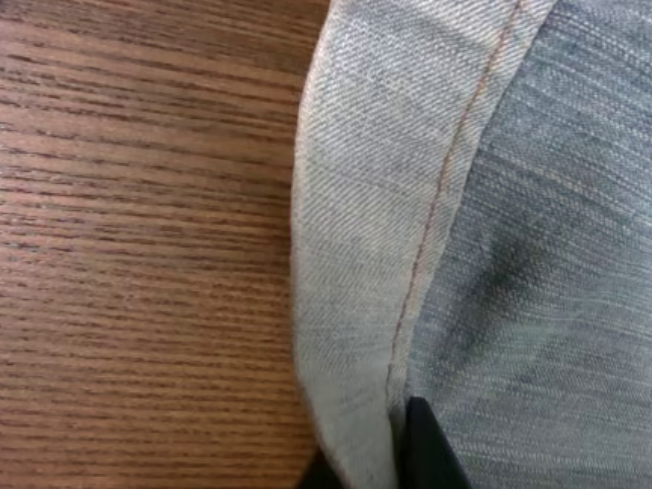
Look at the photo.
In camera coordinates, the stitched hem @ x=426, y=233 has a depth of 109mm.
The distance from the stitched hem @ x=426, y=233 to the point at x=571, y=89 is 51mm.
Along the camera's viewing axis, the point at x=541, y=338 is 116mm out.
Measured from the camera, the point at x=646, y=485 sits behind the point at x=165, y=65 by 32mm.
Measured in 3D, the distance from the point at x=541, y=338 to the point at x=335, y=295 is 54mm.
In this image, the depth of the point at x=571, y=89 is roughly 113mm.
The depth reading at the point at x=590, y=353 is 119mm.
